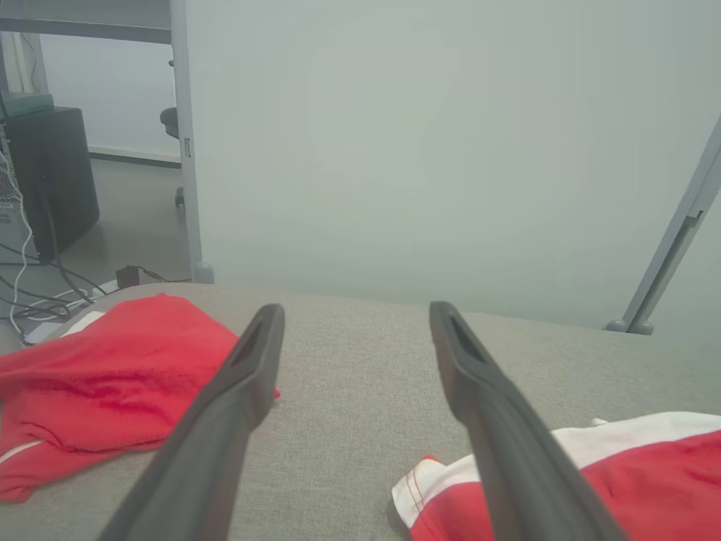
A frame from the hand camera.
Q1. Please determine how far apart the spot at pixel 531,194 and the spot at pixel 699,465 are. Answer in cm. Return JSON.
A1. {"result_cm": 58.3}

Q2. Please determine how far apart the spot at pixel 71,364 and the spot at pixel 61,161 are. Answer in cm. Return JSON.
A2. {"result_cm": 147.2}

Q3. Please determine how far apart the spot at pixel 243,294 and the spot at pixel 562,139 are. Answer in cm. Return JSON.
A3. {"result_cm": 63.0}

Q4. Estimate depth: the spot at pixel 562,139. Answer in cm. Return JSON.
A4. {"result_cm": 68.4}

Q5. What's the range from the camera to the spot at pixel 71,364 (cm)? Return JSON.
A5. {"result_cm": 27.5}

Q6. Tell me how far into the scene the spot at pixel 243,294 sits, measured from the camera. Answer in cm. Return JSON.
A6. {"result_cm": 46.7}

